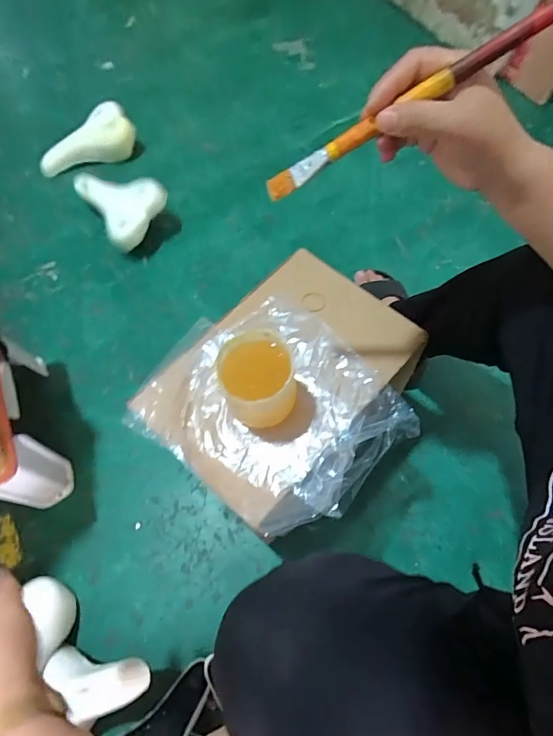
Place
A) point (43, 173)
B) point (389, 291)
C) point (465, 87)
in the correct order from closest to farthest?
point (465, 87)
point (389, 291)
point (43, 173)

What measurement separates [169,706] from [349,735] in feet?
1.414

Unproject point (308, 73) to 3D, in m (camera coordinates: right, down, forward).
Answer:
(0.101, -0.909, 1.370)

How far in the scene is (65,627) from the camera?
0.649 m

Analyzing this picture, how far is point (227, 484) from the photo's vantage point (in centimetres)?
51.2

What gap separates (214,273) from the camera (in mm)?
991

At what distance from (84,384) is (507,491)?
826mm

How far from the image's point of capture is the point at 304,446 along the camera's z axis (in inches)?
20.71

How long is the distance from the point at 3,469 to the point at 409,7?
1.776 m

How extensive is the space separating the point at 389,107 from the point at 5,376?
26.06 inches

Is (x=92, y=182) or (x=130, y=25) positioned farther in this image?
(x=130, y=25)

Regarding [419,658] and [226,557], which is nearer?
[419,658]

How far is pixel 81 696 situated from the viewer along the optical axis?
0.526m

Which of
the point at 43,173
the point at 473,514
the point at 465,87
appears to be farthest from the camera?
the point at 43,173

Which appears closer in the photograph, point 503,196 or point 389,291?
point 503,196

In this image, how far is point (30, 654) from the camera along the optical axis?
0.276 m

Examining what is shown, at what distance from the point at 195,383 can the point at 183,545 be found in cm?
31.7

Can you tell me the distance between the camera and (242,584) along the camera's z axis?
68.4cm

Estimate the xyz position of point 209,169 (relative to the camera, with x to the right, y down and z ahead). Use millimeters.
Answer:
(-178, -533, 1182)

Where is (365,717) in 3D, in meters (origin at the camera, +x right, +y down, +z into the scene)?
(0.060, 0.237, 0.271)

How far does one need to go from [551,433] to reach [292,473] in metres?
0.284

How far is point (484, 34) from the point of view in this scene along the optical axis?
1.242m

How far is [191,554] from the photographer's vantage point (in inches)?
27.82
